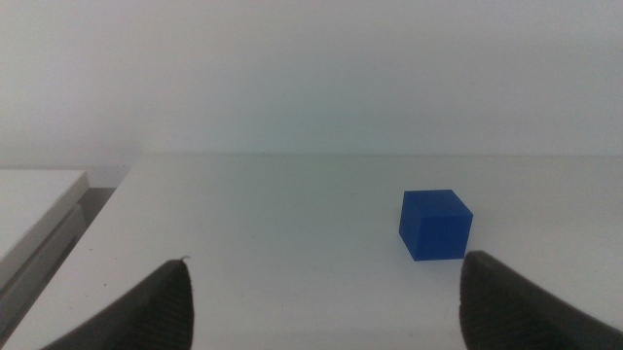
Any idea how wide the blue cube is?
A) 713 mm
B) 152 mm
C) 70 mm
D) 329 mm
C)
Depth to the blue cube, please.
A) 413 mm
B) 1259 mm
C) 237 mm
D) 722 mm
A)
